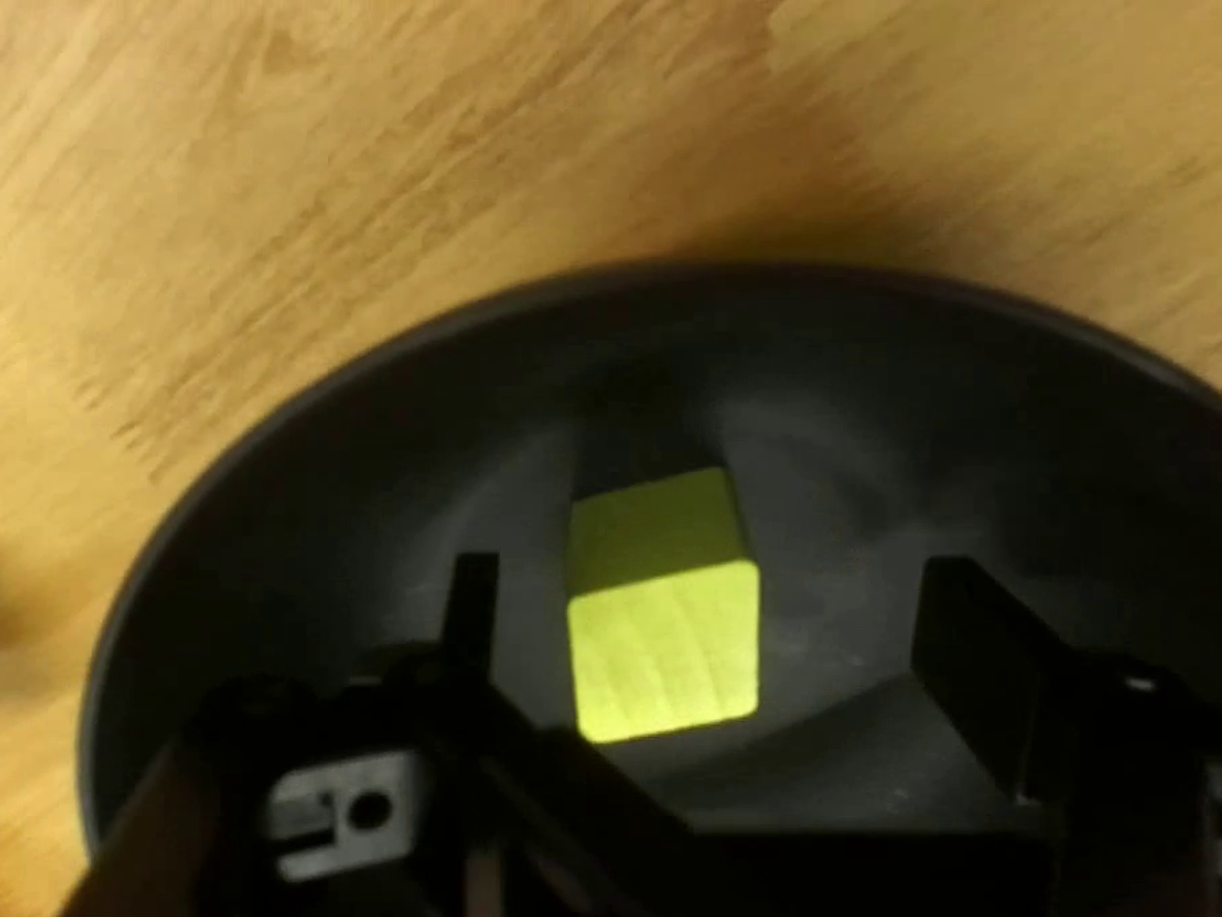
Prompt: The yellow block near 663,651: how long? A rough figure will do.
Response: 4 centimetres

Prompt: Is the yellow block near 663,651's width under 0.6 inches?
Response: No

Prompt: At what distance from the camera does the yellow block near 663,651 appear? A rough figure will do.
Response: 15 centimetres

